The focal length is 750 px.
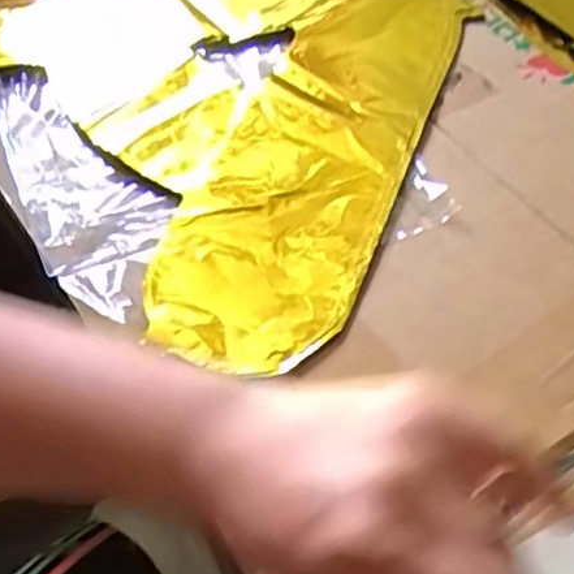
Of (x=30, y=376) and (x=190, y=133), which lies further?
(x=190, y=133)

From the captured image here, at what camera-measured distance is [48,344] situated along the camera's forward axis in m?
0.278

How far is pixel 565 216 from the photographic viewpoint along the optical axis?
442 millimetres

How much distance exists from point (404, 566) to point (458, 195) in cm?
28.8

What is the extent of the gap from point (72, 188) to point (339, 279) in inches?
6.75

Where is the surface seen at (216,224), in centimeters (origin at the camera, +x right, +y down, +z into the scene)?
(-4.0, -3.6, 43.2)

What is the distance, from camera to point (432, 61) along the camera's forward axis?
0.524 meters

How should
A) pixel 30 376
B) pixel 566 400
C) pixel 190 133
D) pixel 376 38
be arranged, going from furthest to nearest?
pixel 376 38
pixel 190 133
pixel 566 400
pixel 30 376

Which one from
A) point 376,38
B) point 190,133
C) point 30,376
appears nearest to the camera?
point 30,376

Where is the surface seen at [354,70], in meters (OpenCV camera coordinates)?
(0.045, -0.145, 0.507)

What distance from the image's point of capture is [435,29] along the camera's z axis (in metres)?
0.545

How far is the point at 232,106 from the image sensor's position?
0.488 metres

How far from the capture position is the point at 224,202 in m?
0.439

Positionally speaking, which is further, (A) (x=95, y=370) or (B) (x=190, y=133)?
(B) (x=190, y=133)

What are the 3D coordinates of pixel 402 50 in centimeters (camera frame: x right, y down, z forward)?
(8.0, -16.4, 52.4)

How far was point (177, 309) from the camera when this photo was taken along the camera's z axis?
0.395m

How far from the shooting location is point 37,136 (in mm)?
479

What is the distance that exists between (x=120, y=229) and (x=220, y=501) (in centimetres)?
23.3

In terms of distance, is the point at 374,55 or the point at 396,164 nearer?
the point at 396,164

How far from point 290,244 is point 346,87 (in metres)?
0.137

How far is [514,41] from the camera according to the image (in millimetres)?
551

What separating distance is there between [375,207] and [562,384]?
143 mm

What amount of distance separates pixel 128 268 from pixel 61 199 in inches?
2.61
